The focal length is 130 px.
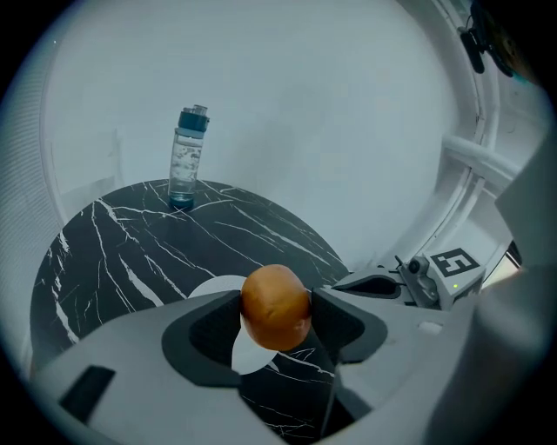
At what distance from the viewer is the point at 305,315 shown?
97 millimetres

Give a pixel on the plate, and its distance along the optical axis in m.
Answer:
(223, 283), 0.203 m

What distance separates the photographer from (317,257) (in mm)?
405

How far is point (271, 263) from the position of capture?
0.30m

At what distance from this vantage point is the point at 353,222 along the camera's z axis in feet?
3.27

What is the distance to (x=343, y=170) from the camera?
0.72m

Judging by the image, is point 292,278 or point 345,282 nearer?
point 292,278

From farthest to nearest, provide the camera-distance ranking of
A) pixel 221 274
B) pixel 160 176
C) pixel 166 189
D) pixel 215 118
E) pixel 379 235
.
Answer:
pixel 379 235
pixel 160 176
pixel 215 118
pixel 166 189
pixel 221 274

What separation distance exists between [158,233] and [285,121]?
0.64m

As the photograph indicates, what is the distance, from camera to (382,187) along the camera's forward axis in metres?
0.86

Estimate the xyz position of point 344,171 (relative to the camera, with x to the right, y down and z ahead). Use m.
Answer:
(0.400, -0.317, 0.721)

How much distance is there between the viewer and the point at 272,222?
1.530ft

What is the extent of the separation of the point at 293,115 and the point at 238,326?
0.73m

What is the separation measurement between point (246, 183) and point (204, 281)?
0.54 meters

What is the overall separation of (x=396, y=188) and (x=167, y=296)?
4.824 feet

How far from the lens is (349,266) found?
140.5 centimetres

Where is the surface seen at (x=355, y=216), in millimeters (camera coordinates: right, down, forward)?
(615, -53, 960)

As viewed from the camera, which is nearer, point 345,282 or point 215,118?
point 345,282
